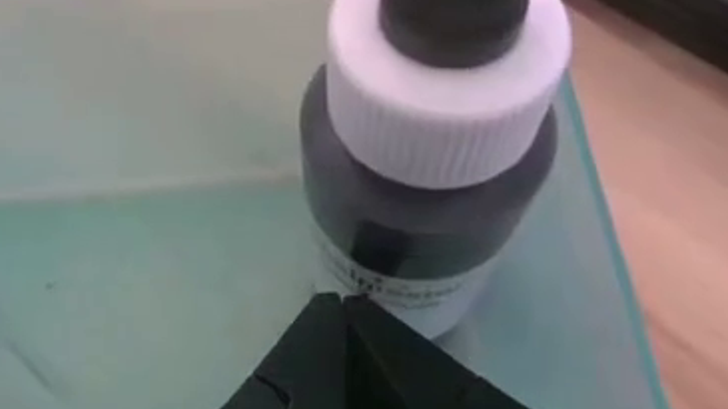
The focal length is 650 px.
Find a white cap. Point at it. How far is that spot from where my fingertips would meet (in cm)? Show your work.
Where the fingertips would meet: pixel (341, 318), depth ≈ 10.9 cm
White cap: pixel (439, 124), depth ≈ 7.3 cm
Ahead = object depth - fingertip depth = 7.3 - 10.9 = -3.6 cm
Right of the fingertips ≈ 0.8 cm
Down from the fingertips ≈ -2.8 cm
Total distance = √(ahead² + right² + down²) = √((-3.6)² + 0.8² + (-2.8)²) = 4.6 cm
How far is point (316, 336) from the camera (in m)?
0.087
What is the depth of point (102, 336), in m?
0.161
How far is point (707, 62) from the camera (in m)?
0.184
